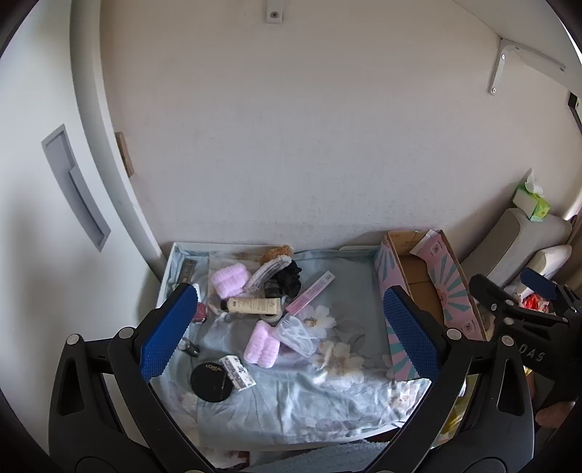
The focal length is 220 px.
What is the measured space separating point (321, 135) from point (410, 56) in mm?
197

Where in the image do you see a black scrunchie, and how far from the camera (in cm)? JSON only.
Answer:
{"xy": [287, 278], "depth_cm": 45.2}

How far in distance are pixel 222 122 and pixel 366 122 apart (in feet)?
0.71

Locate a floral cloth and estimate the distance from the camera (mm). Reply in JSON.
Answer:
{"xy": [291, 393], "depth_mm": 320}

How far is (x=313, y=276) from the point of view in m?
0.49

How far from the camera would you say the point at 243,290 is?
0.44 meters

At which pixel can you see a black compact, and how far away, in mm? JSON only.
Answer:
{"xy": [211, 381], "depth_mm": 312}

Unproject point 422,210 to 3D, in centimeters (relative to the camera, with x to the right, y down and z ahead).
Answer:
(30.0, -5.0, 44.1)

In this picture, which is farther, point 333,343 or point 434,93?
point 333,343

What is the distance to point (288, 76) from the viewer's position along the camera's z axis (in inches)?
9.90

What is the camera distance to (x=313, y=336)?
40.2 cm

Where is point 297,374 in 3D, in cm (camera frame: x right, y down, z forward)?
(1.4, 25.6, 34.7)

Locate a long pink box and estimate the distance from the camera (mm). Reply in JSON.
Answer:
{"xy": [311, 293], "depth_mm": 459}

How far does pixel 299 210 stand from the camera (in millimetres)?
430

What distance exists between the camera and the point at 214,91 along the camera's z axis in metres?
0.26

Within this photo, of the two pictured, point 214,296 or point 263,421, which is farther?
point 214,296

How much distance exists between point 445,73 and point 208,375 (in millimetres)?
641

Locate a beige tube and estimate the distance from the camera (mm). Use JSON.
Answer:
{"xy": [254, 305], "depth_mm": 417}

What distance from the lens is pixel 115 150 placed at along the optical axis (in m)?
0.26

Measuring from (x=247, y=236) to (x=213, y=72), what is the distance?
33.0cm

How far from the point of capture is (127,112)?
0.25 meters

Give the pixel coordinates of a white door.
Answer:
(36,218)
